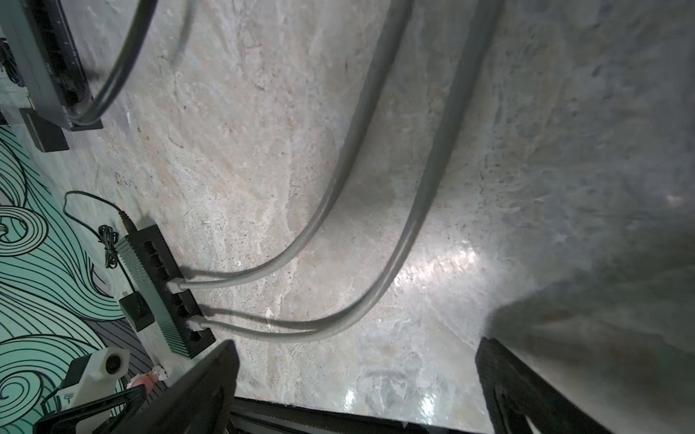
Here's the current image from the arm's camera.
1. From where this photo was taken, how far away is the spot at pixel [164, 411]?
(A) 18.1cm (B) 6.1cm (C) 31.3cm (D) 10.5cm
(B) 6.1cm
2. The spot at pixel [590, 254] — depth?
(A) 7.5cm (B) 4.5cm
(A) 7.5cm
3. quick check: the spot at pixel [377, 163] or the spot at pixel [149, 367] closer to cam?
(A) the spot at pixel [377, 163] (B) the spot at pixel [149, 367]
(A) the spot at pixel [377, 163]
4. How far does the spot at pixel [169, 44] lie from the point of view of this shot?
(A) 15.0cm (B) 52.7cm (C) 98.7cm (D) 28.1cm
(A) 15.0cm
